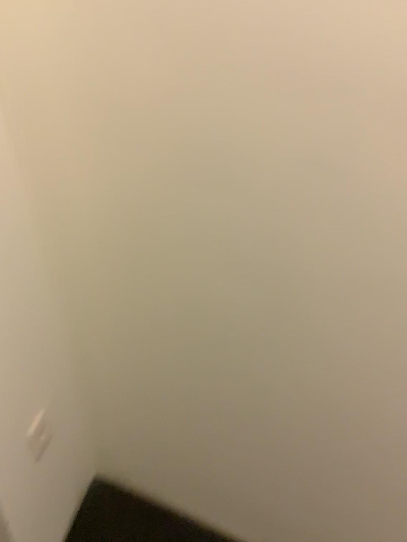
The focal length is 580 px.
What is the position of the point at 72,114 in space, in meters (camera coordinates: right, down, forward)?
(-0.24, -0.29, 1.06)

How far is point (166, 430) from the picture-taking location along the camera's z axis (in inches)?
54.4

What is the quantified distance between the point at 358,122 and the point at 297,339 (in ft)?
1.33

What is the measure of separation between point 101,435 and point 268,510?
0.50 m

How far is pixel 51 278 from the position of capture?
4.34 feet

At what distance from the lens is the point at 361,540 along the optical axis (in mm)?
1187

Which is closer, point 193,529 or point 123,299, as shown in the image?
point 123,299

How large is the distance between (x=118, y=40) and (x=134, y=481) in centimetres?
115

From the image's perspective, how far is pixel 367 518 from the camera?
1.15 meters

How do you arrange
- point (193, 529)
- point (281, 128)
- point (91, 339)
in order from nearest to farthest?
point (281, 128) < point (91, 339) < point (193, 529)

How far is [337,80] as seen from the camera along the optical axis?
0.77 metres

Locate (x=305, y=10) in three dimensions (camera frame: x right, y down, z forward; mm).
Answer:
(132, -337, 750)

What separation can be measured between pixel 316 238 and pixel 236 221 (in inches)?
5.7

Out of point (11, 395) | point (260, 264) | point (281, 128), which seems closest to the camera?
point (281, 128)

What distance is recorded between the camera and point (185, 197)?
1.01m

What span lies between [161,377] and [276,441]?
11.4 inches

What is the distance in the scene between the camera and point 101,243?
118cm

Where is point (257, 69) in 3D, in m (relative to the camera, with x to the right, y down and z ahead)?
(0.08, -0.29, 0.82)

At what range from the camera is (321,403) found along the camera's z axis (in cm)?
107

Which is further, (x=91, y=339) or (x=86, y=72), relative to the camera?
(x=91, y=339)

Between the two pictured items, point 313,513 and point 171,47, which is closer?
point 171,47

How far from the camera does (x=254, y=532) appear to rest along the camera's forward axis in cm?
138

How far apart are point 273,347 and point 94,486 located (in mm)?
851
